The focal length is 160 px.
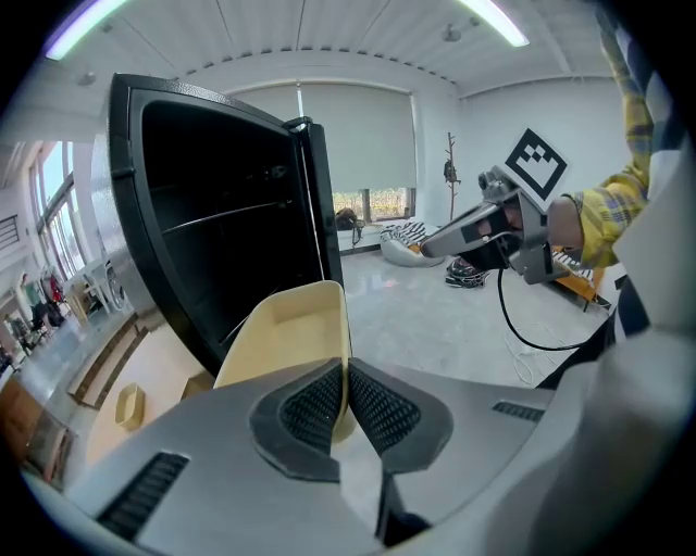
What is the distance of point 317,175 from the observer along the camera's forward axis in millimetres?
328

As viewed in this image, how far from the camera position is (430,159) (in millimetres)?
2120

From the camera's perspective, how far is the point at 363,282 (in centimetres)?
170.0

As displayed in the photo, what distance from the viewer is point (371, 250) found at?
8.086ft

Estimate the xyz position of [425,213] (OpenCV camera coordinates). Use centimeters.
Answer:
(132.8, -110.6, 256.3)

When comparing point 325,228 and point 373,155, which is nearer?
point 325,228

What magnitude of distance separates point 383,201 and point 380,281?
1.47m

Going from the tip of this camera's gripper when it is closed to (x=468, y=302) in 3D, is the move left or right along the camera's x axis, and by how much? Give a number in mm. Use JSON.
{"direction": "right", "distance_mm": 1017}

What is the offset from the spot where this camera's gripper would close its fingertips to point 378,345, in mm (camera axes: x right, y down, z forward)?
(186, 382, 877)

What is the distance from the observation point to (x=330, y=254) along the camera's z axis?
0.42 metres

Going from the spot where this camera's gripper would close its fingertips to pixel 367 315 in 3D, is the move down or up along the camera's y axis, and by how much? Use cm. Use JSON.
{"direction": "down", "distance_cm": 24.3}

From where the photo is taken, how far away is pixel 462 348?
85.8 centimetres

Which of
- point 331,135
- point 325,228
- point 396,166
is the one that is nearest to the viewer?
point 325,228

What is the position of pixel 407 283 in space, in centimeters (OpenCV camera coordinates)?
(59.3, 6.5, 159.8)

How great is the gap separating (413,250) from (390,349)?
1.33 m

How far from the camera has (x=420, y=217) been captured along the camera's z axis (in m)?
2.64

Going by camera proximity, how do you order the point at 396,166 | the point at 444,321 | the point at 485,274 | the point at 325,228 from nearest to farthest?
the point at 325,228
the point at 444,321
the point at 485,274
the point at 396,166

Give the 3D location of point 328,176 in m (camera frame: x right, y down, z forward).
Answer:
(-0.046, -0.239, 0.350)

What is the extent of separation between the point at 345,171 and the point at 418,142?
136.0 centimetres

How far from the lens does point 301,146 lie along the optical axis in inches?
12.00

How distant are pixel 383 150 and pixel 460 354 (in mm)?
2621

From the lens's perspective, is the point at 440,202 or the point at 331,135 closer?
the point at 331,135

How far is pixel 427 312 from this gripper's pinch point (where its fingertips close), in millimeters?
1273

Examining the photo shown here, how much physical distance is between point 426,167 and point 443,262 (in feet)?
5.26

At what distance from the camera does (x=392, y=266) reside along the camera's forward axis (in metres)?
1.98

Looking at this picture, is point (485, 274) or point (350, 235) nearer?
point (485, 274)

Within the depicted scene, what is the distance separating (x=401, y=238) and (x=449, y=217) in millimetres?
1180
